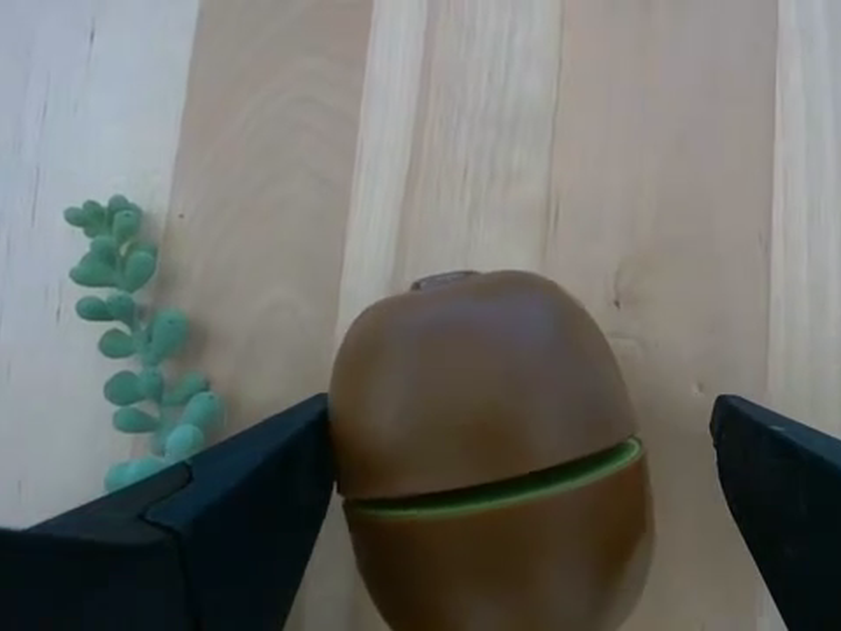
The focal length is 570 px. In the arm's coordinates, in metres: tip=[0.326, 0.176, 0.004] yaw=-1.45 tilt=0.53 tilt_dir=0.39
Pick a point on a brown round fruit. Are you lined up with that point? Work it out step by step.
Brown round fruit: pixel (482, 440)
Spot straight below the gripper: (530, 419)
Error right in the image ≈ -0.005 m
Error up in the image ≈ -0.002 m
Image right, in the arm's axes = (cos(yaw), sin(yaw)) = (cos(-1.45), sin(-1.45)) = (0.121, -0.993)
Image up, in the arm's axes = (-sin(yaw), cos(yaw)) = (0.993, 0.121)
Move = error right × image right + error up × image up = -0.005 × (0.121, -0.993) + (-0.002) × (0.993, 0.121) = (-0.003, 0.005) m
Goal = tip + move = (0.326, 0.176) + (-0.003, 0.005) = (0.323, 0.181) m
Distance to move = √((-0.003)² + 0.005²) = 0.006 m
Lined up (within 0.02 m)? 0.006 < 0.02, so yes
